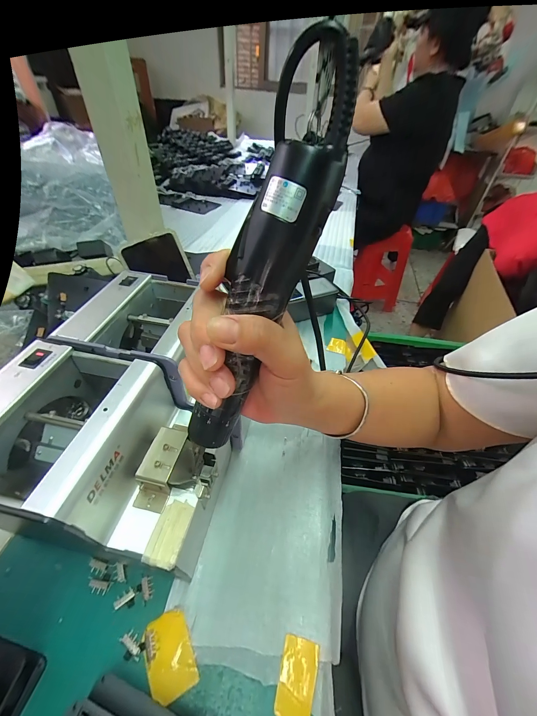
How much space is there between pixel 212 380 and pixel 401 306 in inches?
76.05

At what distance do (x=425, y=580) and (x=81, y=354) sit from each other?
37.1cm

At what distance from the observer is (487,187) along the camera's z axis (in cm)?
195.8

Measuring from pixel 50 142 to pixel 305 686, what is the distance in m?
1.334

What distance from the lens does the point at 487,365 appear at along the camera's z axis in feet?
0.813

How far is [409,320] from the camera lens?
1.733m

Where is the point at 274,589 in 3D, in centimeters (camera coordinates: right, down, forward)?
(0.5, 20.6, 24.8)

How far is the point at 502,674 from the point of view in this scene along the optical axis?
0.165 metres

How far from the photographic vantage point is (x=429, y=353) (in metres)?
0.829

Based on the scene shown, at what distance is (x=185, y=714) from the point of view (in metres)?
0.200

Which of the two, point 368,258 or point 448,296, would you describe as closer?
point 448,296

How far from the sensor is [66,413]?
10.46 inches

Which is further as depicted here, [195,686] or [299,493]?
[299,493]

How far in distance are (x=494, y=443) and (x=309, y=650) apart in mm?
259

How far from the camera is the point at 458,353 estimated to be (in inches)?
11.42

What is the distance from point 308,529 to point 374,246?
1540 millimetres

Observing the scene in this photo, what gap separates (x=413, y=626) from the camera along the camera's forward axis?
0.832 feet

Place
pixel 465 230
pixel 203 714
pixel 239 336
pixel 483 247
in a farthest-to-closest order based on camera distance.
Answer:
pixel 465 230 > pixel 483 247 > pixel 203 714 > pixel 239 336

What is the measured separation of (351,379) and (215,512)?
7.52 inches

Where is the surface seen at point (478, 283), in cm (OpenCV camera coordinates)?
(89.3, -31.6, 119.0)

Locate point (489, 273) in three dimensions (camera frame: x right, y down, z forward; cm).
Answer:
(91.7, -34.8, 115.8)

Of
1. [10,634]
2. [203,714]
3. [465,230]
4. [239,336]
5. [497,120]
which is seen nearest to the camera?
[239,336]

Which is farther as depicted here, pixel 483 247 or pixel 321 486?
pixel 483 247
